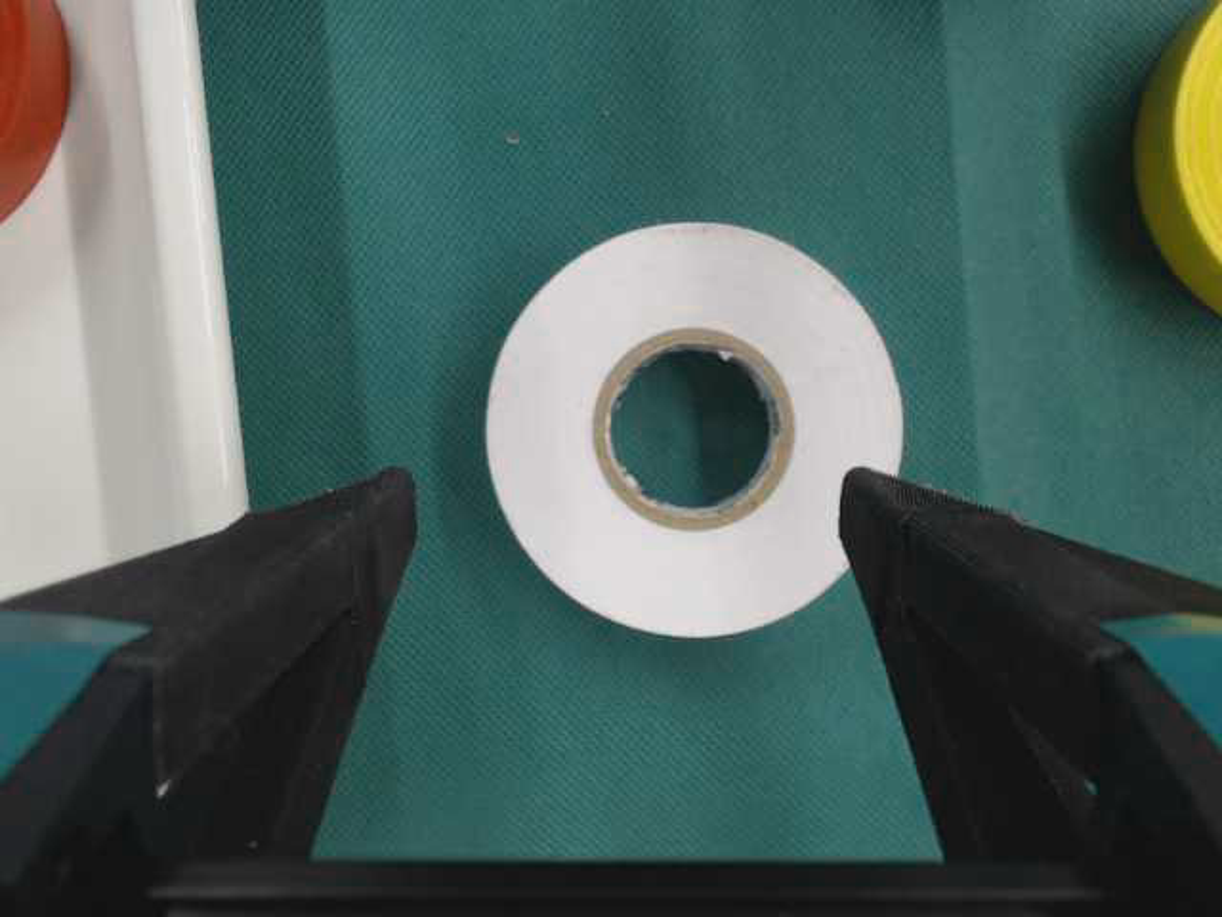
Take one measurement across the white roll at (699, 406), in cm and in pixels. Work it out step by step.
Real size: about 7.5 cm
Edges: (595, 611), (783, 244)
Size in pixels = sqrt((783 - 595)^2 + (611 - 244)^2) = 412 px
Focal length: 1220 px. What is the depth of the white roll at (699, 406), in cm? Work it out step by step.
Distance from the camera = focal length * real size / size in pixels = 1220 * 7.5 / 412 = 22.2 cm
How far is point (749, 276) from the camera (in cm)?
22.2
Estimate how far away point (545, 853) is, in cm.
24.2
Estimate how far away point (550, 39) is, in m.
0.241
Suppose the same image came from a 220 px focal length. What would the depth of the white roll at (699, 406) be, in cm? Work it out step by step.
Distance from the camera = focal length * real size / size in pixels = 220 * 7.5 / 412 = 4.0 cm
